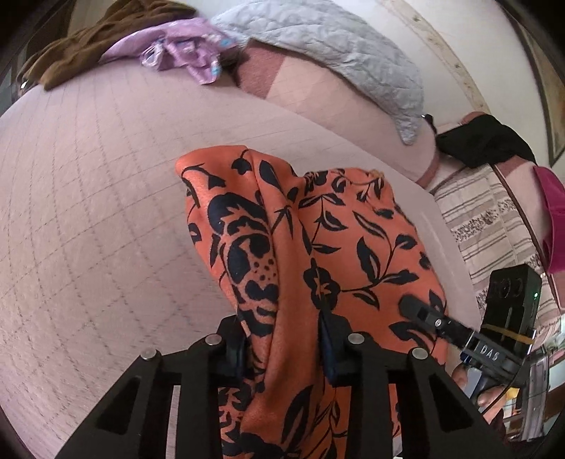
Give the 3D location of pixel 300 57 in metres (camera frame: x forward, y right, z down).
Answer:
(0.368, 0.042, -0.431)

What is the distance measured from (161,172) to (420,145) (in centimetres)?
72.9

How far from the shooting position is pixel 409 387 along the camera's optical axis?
2.16 inches

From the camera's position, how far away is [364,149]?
57.6 centimetres

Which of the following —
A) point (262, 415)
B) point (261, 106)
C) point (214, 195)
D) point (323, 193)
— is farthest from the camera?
point (261, 106)

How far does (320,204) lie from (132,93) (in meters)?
0.357

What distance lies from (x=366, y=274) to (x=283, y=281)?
0.261 ft

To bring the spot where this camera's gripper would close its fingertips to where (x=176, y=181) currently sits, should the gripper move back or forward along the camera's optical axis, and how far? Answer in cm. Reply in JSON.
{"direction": "forward", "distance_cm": 6.7}

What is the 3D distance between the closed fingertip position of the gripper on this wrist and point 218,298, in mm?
61

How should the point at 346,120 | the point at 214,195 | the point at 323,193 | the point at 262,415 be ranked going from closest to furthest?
1. the point at 262,415
2. the point at 214,195
3. the point at 323,193
4. the point at 346,120

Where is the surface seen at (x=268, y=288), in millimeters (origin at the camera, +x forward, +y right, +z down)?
(90, -6, 20)

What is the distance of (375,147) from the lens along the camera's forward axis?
56.6 centimetres

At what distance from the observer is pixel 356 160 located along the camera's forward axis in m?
0.457

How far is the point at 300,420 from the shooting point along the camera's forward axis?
3.01 inches

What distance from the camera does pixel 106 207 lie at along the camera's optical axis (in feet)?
0.476

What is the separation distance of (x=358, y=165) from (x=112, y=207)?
1.508ft

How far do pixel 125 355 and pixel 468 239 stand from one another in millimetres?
920

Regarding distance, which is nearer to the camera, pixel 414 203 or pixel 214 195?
pixel 214 195

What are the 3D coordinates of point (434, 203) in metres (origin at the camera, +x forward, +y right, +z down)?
(0.683, 0.594, -0.147)

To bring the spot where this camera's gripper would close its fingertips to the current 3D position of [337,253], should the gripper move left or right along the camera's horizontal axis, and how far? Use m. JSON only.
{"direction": "right", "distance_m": 0.041}

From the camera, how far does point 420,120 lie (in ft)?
1.558

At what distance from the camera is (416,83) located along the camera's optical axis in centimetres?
40.9

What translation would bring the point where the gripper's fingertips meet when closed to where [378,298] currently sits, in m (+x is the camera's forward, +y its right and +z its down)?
(0.008, 0.068, 0.005)

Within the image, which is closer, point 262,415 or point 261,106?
point 262,415

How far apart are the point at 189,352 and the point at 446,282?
542mm

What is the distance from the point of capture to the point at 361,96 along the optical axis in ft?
1.447

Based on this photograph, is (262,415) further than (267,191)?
No
